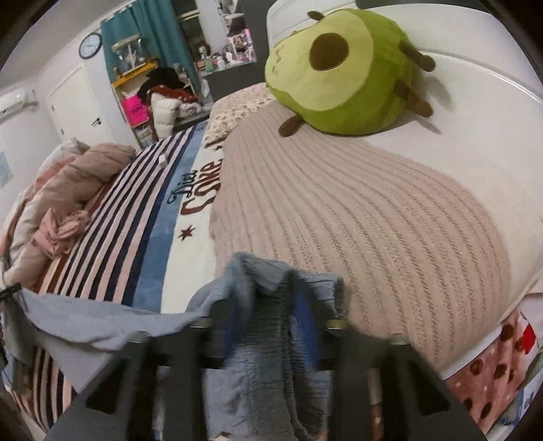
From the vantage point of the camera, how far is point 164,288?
11.57 inches

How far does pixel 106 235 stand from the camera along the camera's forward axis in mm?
470

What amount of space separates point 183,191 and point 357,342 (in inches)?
20.35

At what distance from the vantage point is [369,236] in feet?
0.472

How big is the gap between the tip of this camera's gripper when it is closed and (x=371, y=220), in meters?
0.097

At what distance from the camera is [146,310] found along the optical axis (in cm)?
27.0

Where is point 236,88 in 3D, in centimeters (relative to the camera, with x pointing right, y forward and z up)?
(-18.5, 106.7, 88.6)

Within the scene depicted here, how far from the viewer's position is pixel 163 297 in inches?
11.09

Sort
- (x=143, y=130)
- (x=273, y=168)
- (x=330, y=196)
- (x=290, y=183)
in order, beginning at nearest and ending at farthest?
(x=330, y=196) < (x=290, y=183) < (x=273, y=168) < (x=143, y=130)

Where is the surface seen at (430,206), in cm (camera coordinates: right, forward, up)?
(13.2, 13.0, 2.0)

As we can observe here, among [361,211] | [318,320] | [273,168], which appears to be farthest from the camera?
[273,168]

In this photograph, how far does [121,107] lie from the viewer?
1.835 metres

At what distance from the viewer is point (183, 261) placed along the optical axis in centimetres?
32.4

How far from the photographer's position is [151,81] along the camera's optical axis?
1.373 meters

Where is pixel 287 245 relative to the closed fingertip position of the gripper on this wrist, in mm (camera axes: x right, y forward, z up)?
(16, 48, 24)

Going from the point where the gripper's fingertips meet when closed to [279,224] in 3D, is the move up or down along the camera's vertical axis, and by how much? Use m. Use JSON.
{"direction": "up", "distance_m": 0.043}

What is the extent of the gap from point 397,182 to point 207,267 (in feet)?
0.887

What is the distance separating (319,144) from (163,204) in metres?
0.400

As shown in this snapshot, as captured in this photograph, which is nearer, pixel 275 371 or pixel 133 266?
pixel 275 371

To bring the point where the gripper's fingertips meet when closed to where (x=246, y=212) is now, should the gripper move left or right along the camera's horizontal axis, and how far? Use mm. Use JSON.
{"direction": "left", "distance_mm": 25}

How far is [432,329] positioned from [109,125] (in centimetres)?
350.1

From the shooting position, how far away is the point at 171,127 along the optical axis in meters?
1.540

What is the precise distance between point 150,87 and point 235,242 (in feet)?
6.890

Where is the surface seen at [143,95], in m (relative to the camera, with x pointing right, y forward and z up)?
(-1.219, 1.471, 1.335)

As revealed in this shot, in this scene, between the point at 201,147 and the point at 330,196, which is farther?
the point at 201,147

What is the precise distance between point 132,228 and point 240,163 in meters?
0.333

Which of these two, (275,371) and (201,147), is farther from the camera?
(201,147)
